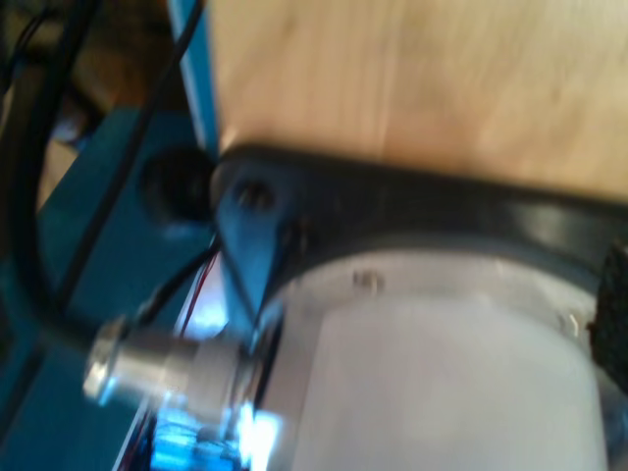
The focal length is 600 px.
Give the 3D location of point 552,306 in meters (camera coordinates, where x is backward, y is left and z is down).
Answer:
(-0.146, -0.059, 0.016)

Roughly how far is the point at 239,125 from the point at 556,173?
3.01 inches

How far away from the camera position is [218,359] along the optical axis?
6.45 inches

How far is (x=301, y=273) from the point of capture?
0.155 m

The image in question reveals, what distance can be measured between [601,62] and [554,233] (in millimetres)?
42

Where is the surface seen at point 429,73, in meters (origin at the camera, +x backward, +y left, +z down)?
(-0.129, -0.025, -0.036)

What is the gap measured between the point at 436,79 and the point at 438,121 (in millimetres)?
10

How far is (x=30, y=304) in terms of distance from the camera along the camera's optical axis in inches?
6.70

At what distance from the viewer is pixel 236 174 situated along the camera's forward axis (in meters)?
0.153

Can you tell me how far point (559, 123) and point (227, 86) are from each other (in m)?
0.075

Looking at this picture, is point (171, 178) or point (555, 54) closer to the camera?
point (555, 54)

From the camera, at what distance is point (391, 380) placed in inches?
5.40

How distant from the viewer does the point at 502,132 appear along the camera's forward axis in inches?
5.33

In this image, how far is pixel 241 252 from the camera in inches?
6.85

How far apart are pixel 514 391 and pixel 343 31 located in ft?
0.285

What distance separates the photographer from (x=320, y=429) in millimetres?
137

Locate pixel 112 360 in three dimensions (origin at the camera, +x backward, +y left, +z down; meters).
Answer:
(-0.164, 0.054, 0.033)

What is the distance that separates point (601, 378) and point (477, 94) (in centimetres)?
8.4

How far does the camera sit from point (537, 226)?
5.68 inches
